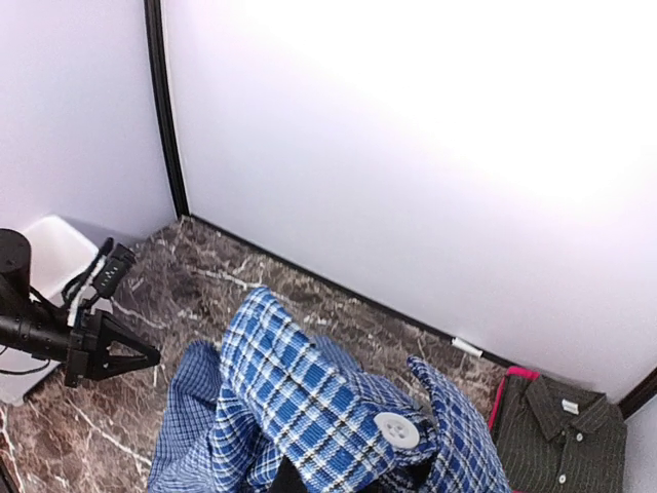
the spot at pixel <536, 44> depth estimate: 0.33 m
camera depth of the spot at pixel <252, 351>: 0.08 m
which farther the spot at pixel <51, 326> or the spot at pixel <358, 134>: the spot at pixel <358, 134>
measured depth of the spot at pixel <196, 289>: 0.71 m
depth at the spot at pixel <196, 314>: 0.65 m
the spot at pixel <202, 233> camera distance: 0.86 m
